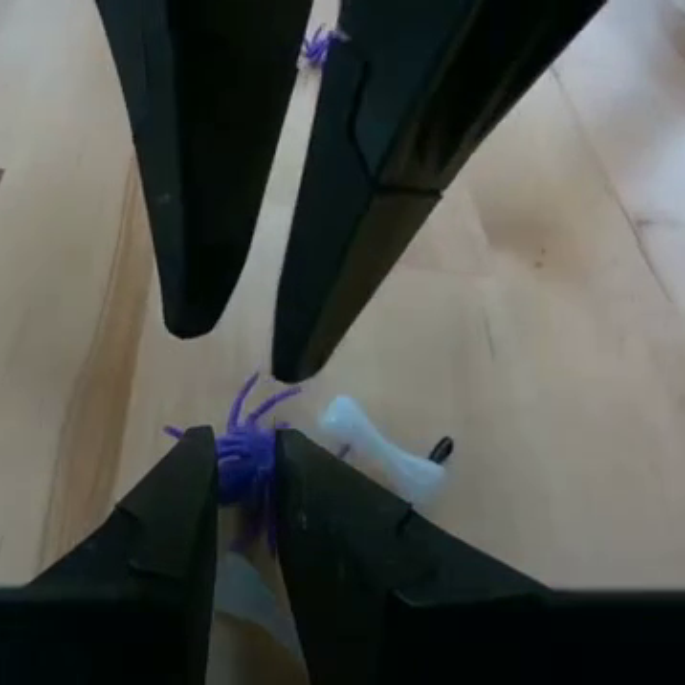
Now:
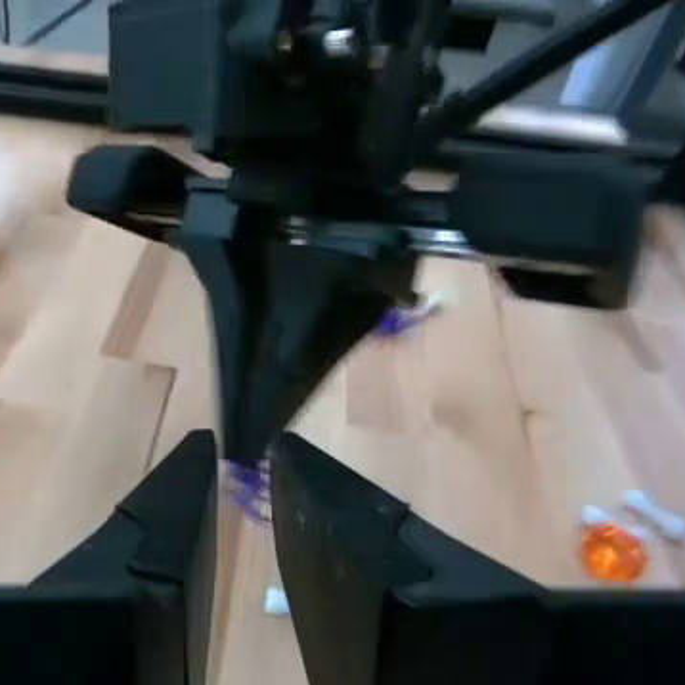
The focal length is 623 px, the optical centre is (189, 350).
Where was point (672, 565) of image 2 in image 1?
out of view
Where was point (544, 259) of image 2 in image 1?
moved
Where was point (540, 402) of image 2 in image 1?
[655, 205]
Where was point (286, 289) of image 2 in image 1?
moved
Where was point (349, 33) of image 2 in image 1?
moved
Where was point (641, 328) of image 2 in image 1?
out of view
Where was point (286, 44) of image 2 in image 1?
moved
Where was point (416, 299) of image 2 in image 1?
moved
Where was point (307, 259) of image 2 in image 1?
moved
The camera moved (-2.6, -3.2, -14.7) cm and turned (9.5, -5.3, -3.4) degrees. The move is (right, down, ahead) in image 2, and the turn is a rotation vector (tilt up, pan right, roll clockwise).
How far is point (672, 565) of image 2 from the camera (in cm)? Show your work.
In image 1: out of view, so can't triangulate
Depth ≈ 25.4 cm
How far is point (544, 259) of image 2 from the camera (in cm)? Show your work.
In image 1: it moved, so can't triangulate
Depth ≈ 13.6 cm
